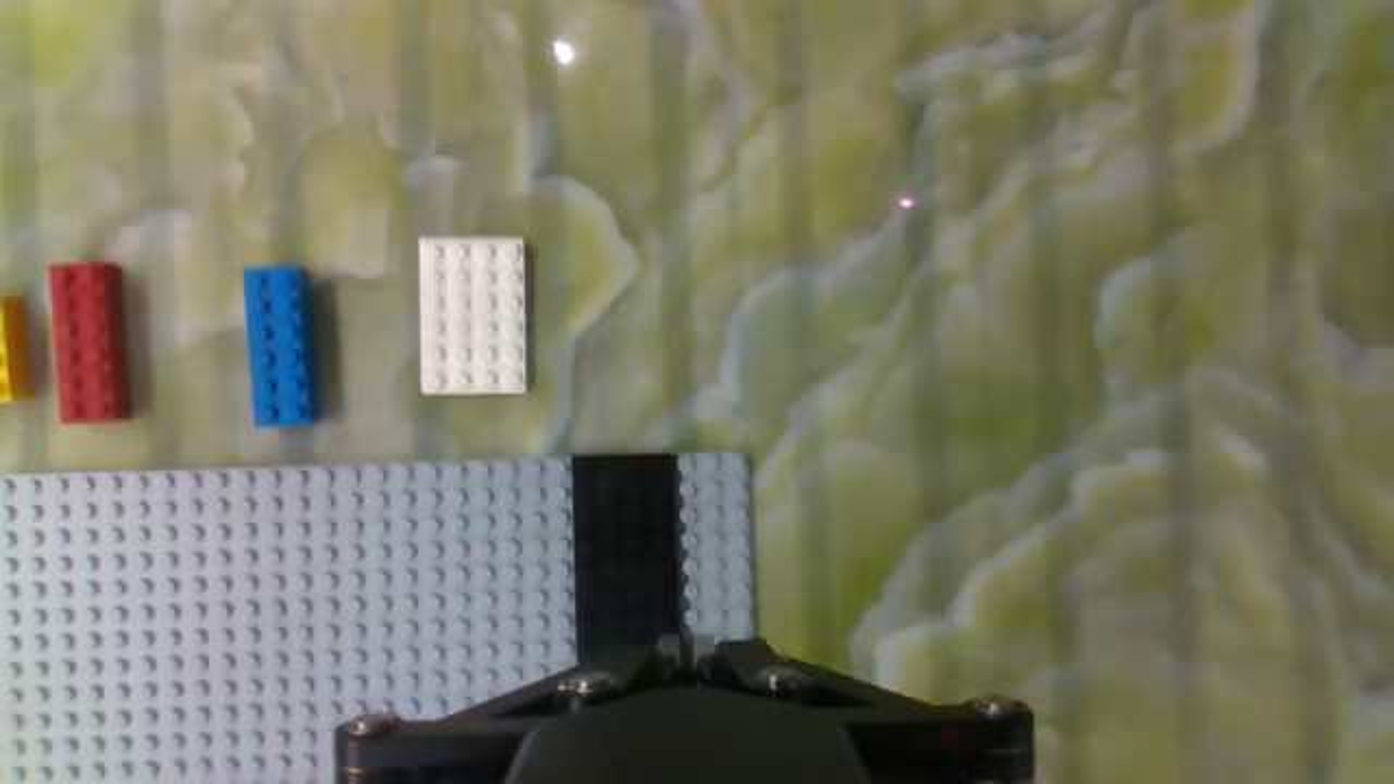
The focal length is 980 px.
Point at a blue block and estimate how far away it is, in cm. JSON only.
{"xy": [277, 295], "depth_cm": 29.5}
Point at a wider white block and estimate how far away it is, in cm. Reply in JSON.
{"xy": [471, 264], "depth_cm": 29.9}
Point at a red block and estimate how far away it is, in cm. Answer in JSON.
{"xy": [83, 284], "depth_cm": 29.7}
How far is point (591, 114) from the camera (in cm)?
29.9
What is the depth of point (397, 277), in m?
0.30
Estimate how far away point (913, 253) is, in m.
0.29
